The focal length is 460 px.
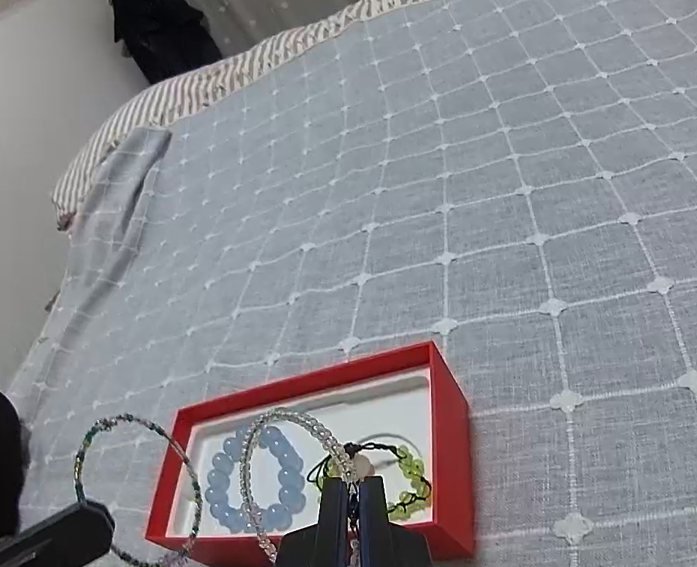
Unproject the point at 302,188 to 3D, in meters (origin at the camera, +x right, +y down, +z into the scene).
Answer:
(-0.061, -0.128, 0.608)

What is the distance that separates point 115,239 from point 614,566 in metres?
0.93

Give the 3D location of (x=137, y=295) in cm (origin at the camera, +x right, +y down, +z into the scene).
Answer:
(-32.4, 0.7, 66.1)

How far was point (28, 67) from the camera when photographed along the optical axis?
5.546 ft

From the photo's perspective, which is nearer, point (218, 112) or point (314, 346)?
point (314, 346)

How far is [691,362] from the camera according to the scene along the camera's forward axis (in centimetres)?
19.3

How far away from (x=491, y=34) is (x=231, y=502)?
2.175ft

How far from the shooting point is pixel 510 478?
0.666ft

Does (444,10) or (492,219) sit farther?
(444,10)

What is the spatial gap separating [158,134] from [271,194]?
473mm

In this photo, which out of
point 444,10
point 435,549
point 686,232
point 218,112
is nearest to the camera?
point 435,549

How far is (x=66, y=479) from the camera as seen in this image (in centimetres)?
41.3

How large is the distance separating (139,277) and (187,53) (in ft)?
6.96

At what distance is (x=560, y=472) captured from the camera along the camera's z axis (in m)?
0.19

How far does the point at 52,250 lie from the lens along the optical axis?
67.39 inches

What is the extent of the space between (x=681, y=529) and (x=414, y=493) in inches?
4.92

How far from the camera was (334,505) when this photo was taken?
0.09 m

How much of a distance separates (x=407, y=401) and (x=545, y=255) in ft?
0.52

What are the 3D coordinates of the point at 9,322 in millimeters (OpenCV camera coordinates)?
(-1342, 83, 1468)

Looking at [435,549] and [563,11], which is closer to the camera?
[435,549]

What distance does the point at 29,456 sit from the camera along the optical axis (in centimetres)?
51.2

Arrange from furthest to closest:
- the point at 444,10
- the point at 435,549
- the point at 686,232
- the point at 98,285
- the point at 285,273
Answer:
1. the point at 98,285
2. the point at 444,10
3. the point at 285,273
4. the point at 686,232
5. the point at 435,549

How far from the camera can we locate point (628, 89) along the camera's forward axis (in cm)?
41.2
